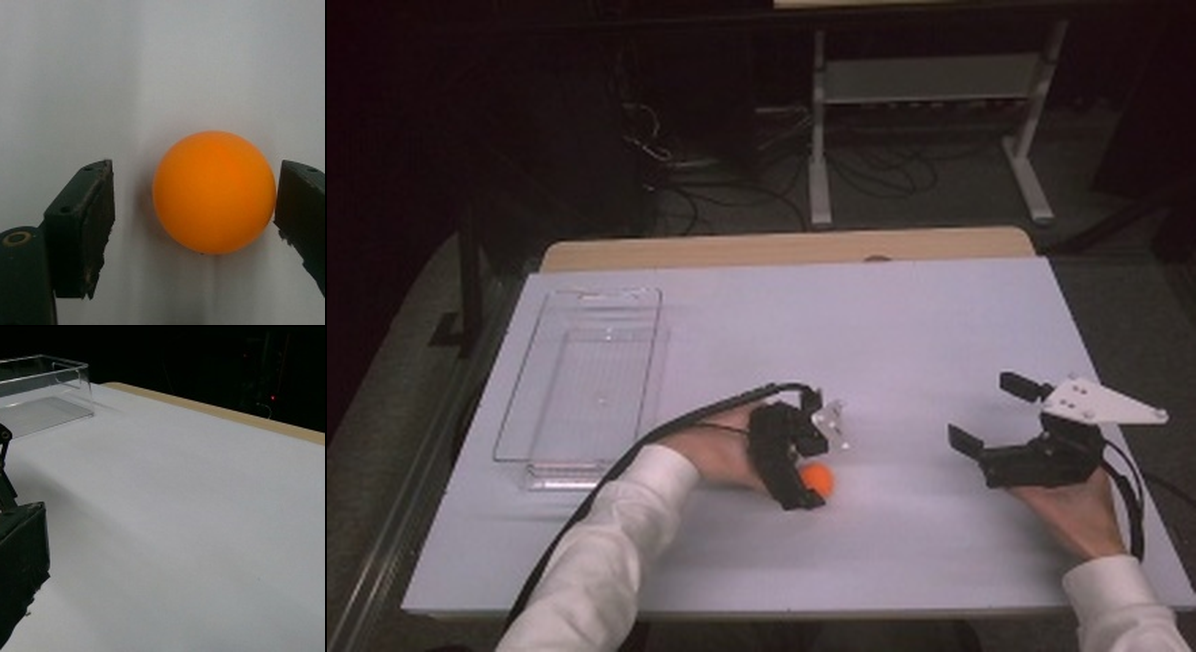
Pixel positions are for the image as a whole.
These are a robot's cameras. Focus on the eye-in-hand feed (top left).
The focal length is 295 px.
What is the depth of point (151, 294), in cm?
12.2
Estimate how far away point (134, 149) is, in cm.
12.7
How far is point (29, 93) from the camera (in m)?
0.131
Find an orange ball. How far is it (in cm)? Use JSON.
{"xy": [214, 191], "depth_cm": 8.6}
